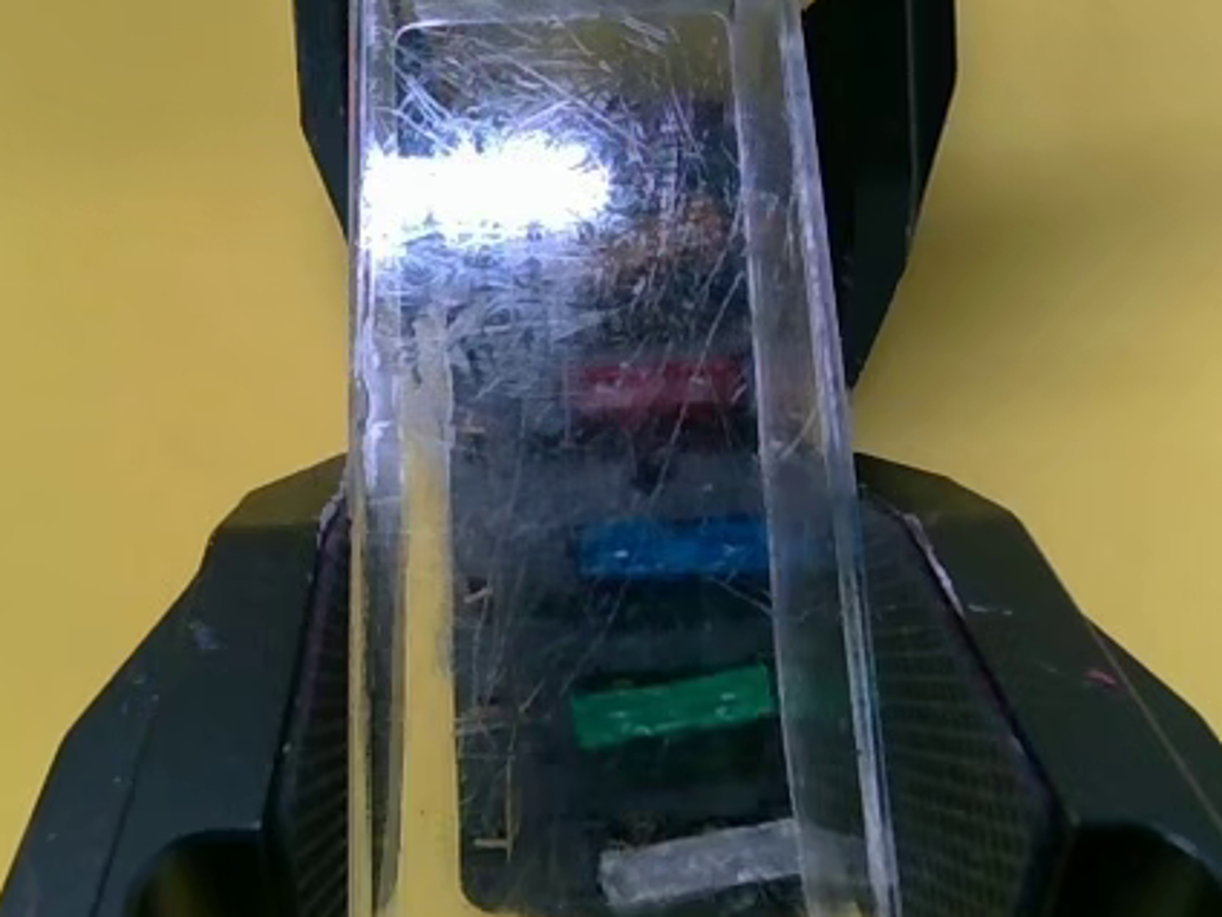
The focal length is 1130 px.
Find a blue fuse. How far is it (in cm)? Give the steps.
Location: (626, 552)
Edges: (577, 554), (767, 546)
Size in pixels = √((767 - 577)² + (554 - 546)²) = 190 px
Actual size ≈ 1.5 cm
Depth = focal length × actual size / size in pixels = 1130 × 1.5 / 190 = 8.9 cm
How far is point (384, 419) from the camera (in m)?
0.09
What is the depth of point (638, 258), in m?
0.10
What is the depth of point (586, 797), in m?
0.09
